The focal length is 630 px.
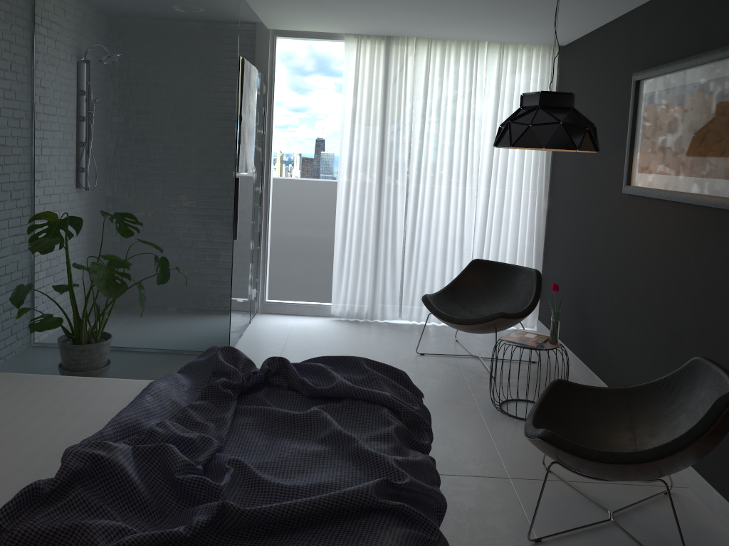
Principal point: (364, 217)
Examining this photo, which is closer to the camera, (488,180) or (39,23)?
(39,23)

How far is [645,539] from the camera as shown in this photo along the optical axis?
2541 millimetres

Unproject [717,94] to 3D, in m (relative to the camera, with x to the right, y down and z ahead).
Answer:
(1.64, -0.57, 2.92)

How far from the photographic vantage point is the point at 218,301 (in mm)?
4437

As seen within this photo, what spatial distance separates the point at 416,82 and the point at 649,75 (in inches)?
86.5

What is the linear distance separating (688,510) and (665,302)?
1.01m

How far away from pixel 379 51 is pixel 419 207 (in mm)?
1386

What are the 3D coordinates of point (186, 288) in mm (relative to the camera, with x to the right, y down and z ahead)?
(-1251, 503, 4428)

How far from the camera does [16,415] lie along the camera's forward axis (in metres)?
2.37

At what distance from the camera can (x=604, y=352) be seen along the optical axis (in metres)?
4.08

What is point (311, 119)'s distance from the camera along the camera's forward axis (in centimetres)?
555

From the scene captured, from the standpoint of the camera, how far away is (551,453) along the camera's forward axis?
8.05ft

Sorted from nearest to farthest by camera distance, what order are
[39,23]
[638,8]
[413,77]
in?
[638,8] → [39,23] → [413,77]

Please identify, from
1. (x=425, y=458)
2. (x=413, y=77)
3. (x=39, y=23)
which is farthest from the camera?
(x=413, y=77)

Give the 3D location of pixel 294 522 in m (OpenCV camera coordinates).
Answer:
(-0.19, 0.81, 1.66)

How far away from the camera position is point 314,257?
18.6 ft

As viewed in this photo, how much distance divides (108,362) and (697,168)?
3.54m

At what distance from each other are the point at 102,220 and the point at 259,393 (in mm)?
2502

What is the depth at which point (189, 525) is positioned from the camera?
1.58 metres

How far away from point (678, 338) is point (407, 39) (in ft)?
10.7

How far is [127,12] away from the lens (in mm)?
4234

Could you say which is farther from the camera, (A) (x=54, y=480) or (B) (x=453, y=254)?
(B) (x=453, y=254)

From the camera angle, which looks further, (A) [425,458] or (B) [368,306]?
(B) [368,306]
